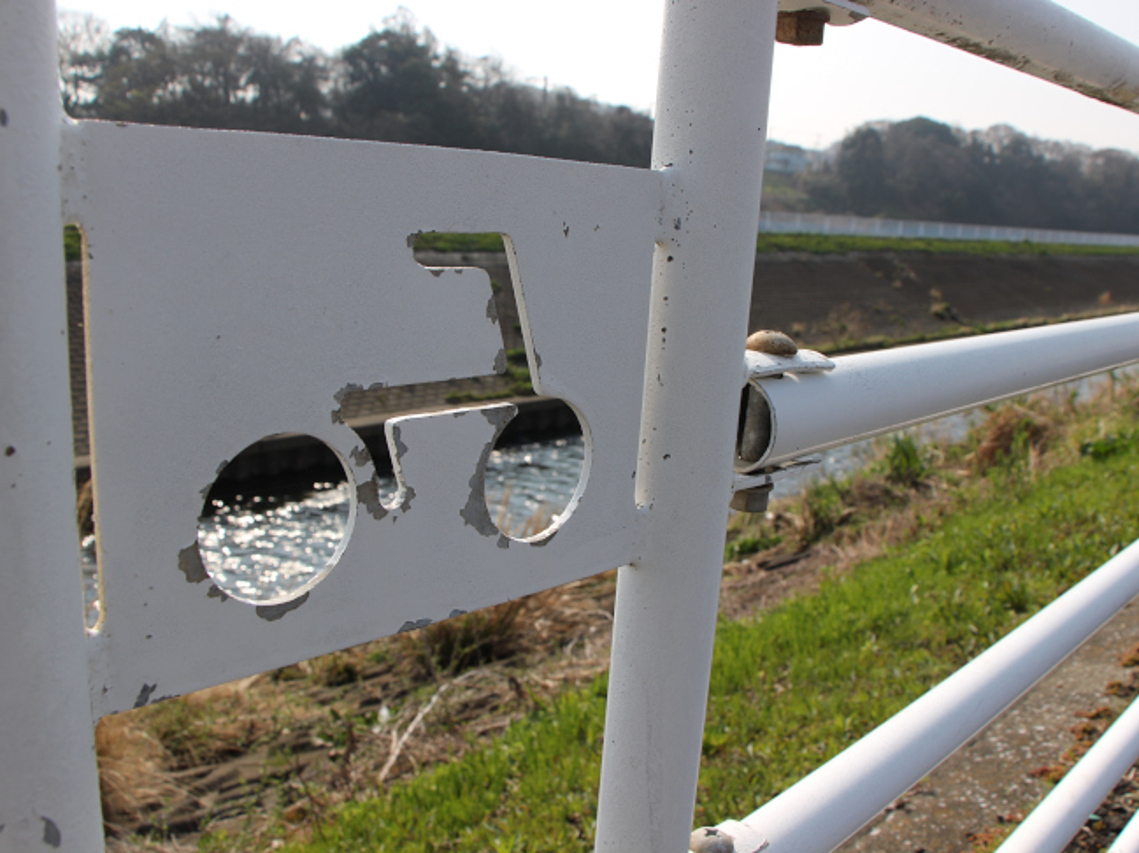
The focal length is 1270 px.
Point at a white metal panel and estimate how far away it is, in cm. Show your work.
Position in the image: (318, 323)
Edge pixels: (97, 487), (655, 218)
Apparent size = sqrt((655 - 97)^2 + (487 - 218)^2) = 619 px
Physical size ≈ 25.0 cm
Depth = focal length * physical size / apparent size = 1270 * 25.0 / 619 = 51.3 cm
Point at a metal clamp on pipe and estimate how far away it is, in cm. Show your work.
Position in the image: (760, 416)
Edge pixels: (750, 511), (783, 334)
Apparent size = sqrt((783 - 750)^2 + (511 - 334)^2) = 180 px
Physical size ≈ 8.4 cm
Depth = focal length * physical size / apparent size = 1270 * 8.4 / 180 = 59.3 cm
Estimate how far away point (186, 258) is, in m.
0.499
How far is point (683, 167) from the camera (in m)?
0.555
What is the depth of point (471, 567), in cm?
54.1
